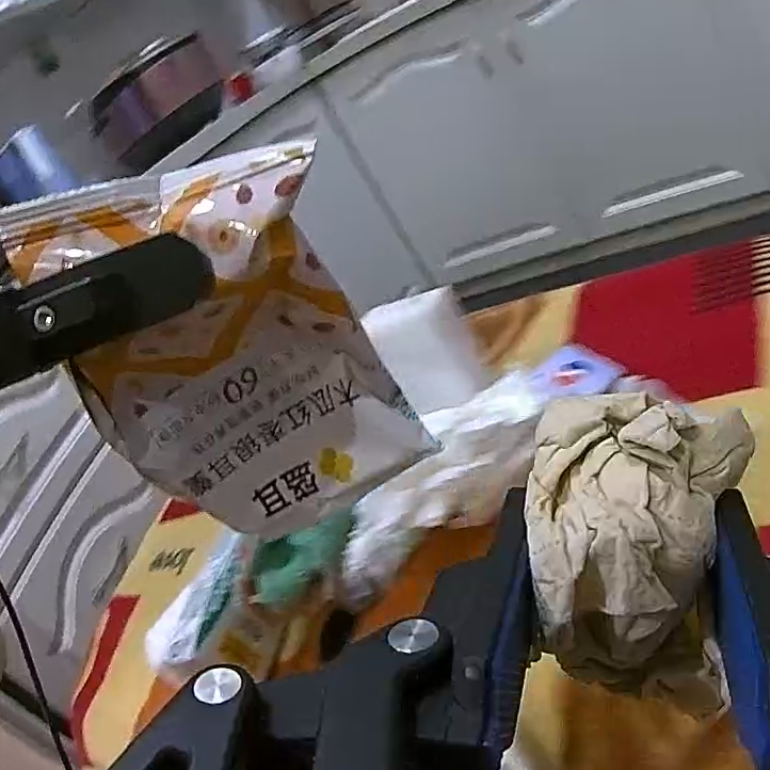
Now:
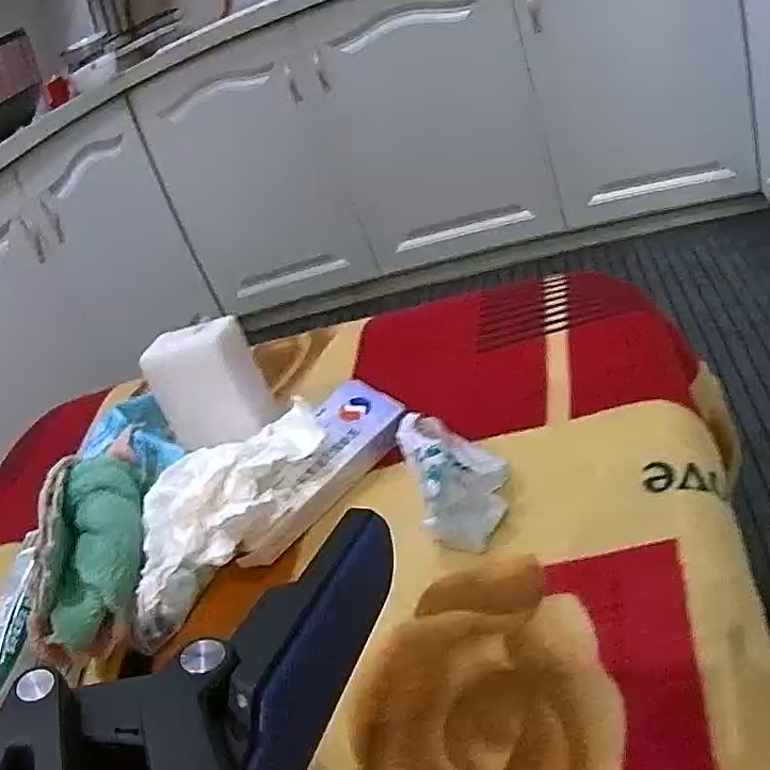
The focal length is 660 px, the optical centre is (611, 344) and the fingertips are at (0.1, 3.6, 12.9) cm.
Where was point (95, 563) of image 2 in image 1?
[304, 527]
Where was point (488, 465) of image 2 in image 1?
[704, 427]
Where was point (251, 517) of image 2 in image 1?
[466, 480]
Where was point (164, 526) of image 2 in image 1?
[377, 490]
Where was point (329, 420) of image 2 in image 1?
[545, 385]
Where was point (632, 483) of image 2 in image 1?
out of view
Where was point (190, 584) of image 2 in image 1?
[401, 546]
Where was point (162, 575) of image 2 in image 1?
[373, 537]
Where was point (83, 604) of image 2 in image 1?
[291, 566]
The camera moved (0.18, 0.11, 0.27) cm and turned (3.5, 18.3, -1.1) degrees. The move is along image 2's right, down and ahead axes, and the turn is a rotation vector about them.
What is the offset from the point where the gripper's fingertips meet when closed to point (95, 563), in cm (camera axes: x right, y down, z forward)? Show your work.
Match in image 1: (304, 527)
Lens distortion: too large to triangulate
Depth ≈ 22.3 cm
Right of the camera ≈ -23.9 cm
Down from the camera ≈ 10.2 cm
Offset = (right, down, depth) - fingertips = (-23.9, 10.2, 22.3) - (0.1, 3.6, 12.9) = (-24.0, 6.6, 9.4) cm
Between the fingers? no
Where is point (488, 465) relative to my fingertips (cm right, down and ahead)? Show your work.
Match in image 1: (704, 427)
Lens distortion: small
Corrected for the turn = (704, 427) rotated by (-3.5, -18.3, 1.1) degrees = (489, 469)
Shift in y = 469 - 465 = 4 px, too small to triangulate
Depth ≈ 29.0 cm
Right of the camera ≈ -5.5 cm
Down from the camera ≈ 5.5 cm
Offset = (right, down, depth) - fingertips = (-5.5, 5.5, 29.0) - (0.1, 3.6, 12.9) = (-5.6, 1.9, 16.1) cm
Between the fingers? no
